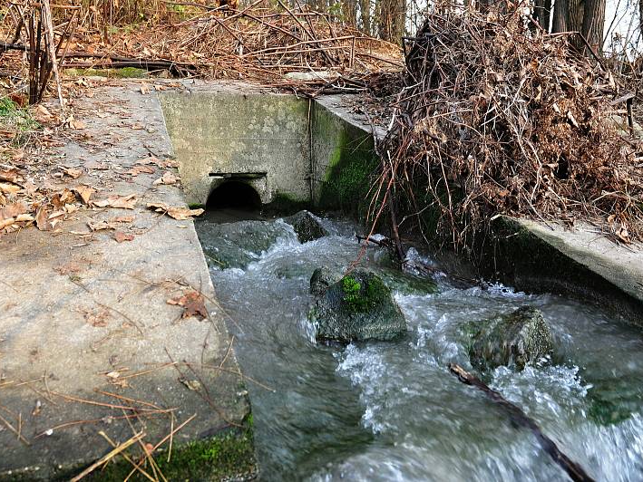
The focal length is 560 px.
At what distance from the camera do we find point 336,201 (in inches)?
272

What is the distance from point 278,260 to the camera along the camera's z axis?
5097 mm

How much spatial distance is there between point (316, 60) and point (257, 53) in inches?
36.9

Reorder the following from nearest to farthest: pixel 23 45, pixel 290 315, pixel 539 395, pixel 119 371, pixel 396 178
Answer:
1. pixel 119 371
2. pixel 539 395
3. pixel 290 315
4. pixel 396 178
5. pixel 23 45

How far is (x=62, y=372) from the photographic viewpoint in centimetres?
201

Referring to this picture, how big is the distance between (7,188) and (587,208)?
4093 mm

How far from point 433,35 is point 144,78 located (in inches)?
172

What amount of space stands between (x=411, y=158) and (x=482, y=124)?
576 millimetres

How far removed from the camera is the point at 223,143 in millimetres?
7322

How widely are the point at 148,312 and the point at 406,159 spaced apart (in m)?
2.57

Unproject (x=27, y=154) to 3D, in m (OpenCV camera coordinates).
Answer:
(-2.28, -0.67, 4.34)

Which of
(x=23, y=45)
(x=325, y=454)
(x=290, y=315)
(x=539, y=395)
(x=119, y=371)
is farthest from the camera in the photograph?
(x=23, y=45)

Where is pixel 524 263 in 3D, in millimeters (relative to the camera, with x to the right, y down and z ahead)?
(1444, 158, 3941)

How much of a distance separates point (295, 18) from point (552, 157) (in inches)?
210

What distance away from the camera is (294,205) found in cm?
779

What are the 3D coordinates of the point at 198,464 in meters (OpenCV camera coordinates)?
(-0.39, 0.70, 1.75)

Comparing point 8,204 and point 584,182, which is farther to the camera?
point 584,182

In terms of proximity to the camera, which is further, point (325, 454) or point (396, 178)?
point (396, 178)

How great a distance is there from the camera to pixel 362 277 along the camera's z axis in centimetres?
373

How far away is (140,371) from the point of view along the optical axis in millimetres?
2044

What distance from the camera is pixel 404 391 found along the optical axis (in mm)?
2954

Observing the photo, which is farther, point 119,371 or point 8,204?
point 8,204

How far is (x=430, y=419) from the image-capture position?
2725 millimetres
